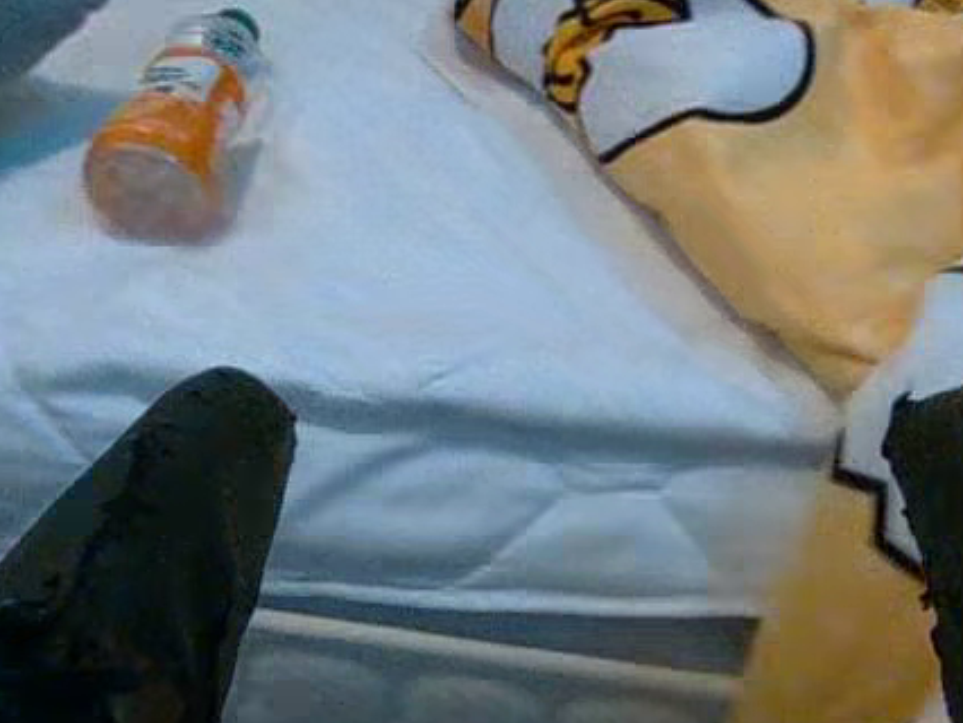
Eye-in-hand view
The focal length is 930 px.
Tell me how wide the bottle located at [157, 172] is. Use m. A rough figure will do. Approximately 0.05 m
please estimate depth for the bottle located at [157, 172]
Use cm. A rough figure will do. Approximately 41 cm
